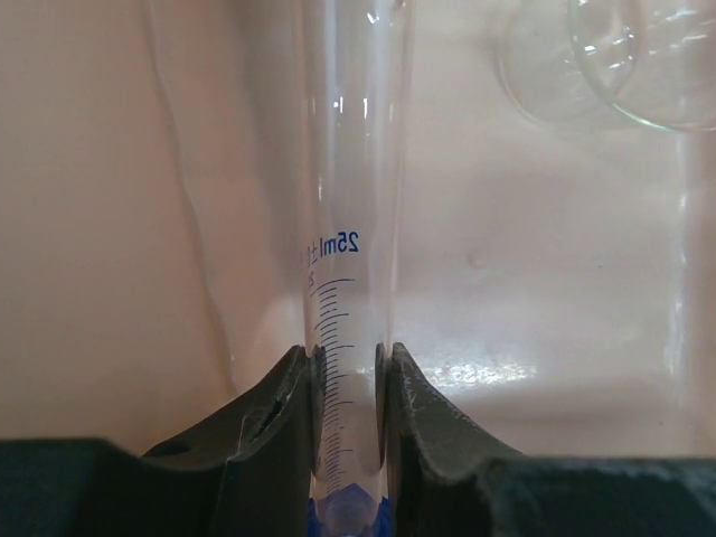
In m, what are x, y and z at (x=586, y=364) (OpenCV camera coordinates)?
(0.094, 0.039, 0.191)

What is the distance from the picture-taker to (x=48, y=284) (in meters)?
0.19

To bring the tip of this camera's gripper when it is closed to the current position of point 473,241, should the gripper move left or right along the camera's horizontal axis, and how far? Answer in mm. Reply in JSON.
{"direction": "right", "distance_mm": 45}

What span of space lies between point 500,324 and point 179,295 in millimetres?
127

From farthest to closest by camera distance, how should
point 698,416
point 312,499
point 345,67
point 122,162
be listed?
1. point 698,416
2. point 122,162
3. point 345,67
4. point 312,499

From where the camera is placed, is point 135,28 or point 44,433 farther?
point 44,433

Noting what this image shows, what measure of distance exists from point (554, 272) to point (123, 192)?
0.543ft

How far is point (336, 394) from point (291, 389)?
0.079 feet

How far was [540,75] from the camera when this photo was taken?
0.539 ft

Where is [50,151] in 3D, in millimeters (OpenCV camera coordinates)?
(-112, -43, 179)

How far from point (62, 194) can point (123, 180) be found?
0.02 metres

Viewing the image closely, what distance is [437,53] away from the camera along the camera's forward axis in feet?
0.54

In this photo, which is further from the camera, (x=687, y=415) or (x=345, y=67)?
(x=687, y=415)

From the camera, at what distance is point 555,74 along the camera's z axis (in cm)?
16.4

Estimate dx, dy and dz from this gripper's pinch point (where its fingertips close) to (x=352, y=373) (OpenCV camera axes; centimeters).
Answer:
(0.0, 0.1, -2.3)

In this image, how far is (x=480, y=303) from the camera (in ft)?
0.61

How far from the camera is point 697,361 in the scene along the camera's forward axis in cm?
19.3

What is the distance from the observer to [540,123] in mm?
168

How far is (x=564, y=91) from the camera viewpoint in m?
0.17

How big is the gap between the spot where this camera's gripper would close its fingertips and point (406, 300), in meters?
0.05

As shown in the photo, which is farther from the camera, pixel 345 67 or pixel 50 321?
pixel 50 321

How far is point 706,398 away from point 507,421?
0.09m

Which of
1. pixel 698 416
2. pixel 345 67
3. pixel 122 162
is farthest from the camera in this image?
pixel 698 416

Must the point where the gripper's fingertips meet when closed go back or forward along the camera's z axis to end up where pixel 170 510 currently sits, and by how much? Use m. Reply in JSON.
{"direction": "back", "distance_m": 0.100}

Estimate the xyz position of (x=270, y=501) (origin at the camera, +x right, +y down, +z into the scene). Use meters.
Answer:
(-0.014, 0.038, 0.078)

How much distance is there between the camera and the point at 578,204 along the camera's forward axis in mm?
175

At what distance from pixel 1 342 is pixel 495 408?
20.3 cm
